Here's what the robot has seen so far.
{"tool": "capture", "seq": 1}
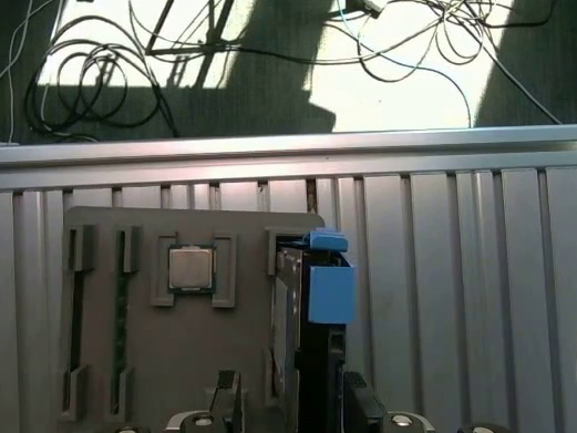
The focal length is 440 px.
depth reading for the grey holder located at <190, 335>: 34 centimetres
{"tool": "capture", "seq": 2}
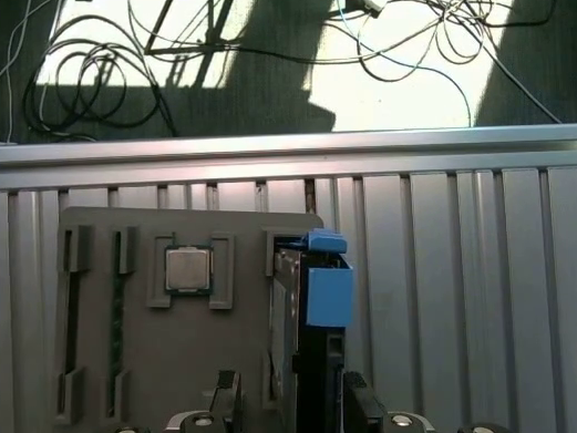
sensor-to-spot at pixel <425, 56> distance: 125 centimetres
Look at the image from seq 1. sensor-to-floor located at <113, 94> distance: 119 centimetres
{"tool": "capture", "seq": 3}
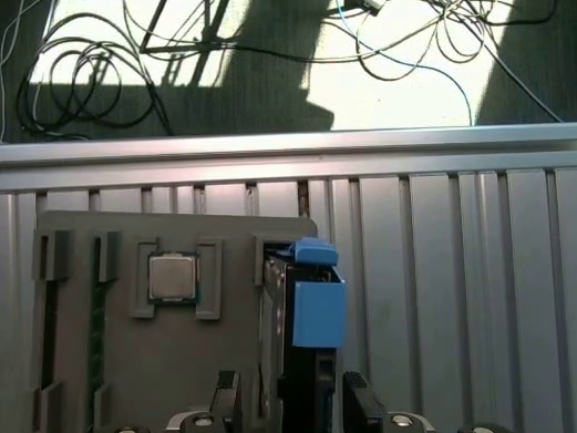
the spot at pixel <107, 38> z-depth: 118 centimetres
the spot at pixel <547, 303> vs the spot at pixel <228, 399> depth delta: 23 centimetres
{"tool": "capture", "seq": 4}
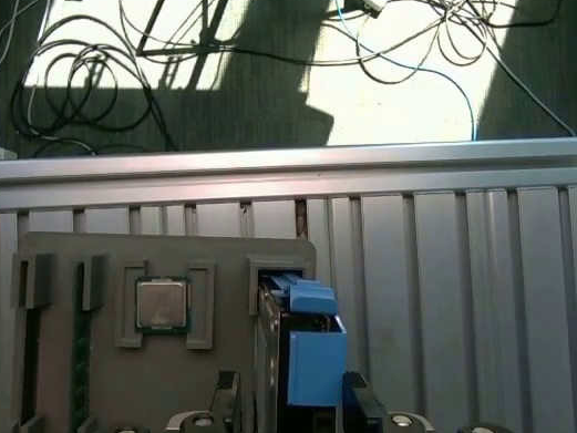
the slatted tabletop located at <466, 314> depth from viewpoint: 33 centimetres
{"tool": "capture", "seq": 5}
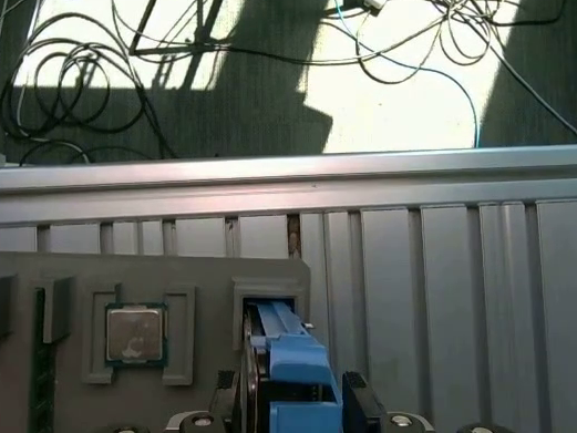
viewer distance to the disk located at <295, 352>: 14 centimetres
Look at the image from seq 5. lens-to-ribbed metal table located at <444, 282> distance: 29 centimetres
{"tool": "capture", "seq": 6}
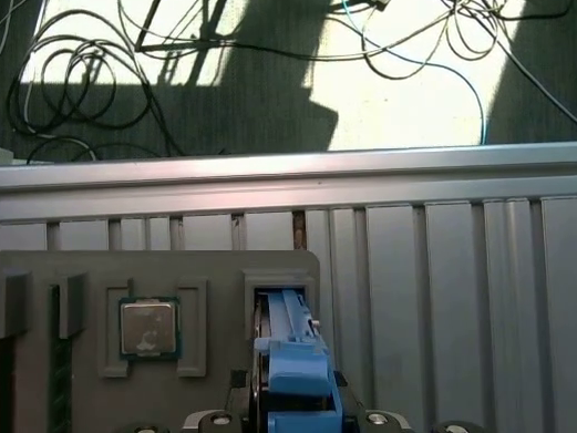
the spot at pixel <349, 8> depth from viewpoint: 119 centimetres
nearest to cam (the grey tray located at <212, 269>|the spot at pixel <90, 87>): the grey tray located at <212, 269>
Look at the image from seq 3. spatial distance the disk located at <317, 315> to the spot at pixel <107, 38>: 124 centimetres
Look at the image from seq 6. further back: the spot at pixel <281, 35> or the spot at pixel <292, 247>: the spot at pixel <281, 35>
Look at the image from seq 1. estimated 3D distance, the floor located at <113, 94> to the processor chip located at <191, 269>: 103 centimetres
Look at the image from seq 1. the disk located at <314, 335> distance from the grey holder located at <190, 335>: 17 centimetres
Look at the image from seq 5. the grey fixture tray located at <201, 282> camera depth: 27 centimetres
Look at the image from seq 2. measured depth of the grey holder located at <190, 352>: 34 centimetres
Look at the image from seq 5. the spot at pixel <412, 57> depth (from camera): 121 centimetres
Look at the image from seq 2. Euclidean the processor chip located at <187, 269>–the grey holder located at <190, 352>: 7 centimetres
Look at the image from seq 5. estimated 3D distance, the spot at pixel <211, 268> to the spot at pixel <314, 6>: 110 centimetres
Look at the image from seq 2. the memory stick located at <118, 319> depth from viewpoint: 32 centimetres
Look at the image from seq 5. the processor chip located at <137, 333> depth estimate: 25 centimetres
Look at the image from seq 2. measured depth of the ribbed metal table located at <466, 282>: 37 centimetres
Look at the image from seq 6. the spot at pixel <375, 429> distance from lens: 11 centimetres
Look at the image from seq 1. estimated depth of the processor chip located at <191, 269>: 33 centimetres
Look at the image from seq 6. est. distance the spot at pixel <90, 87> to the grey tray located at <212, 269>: 105 centimetres
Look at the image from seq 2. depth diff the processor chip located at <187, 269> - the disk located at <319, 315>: 13 centimetres
